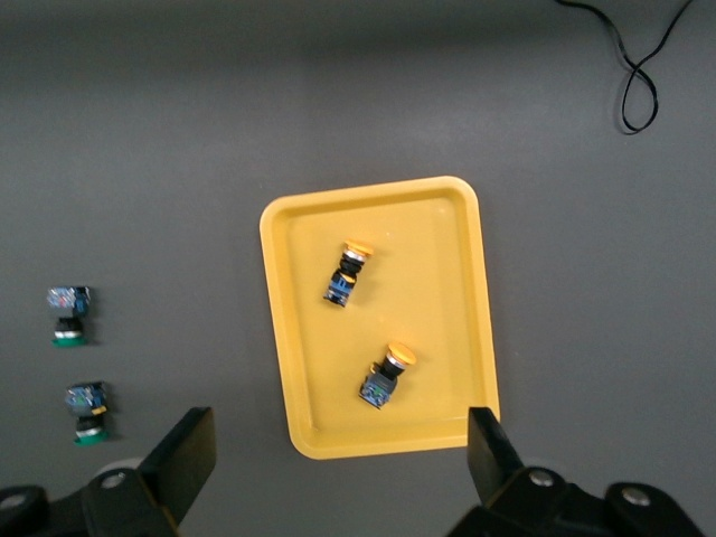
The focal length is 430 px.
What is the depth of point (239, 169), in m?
0.555
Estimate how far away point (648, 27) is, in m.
0.508
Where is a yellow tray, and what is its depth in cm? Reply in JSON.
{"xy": [378, 318], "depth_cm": 55.8}
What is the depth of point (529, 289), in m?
0.543
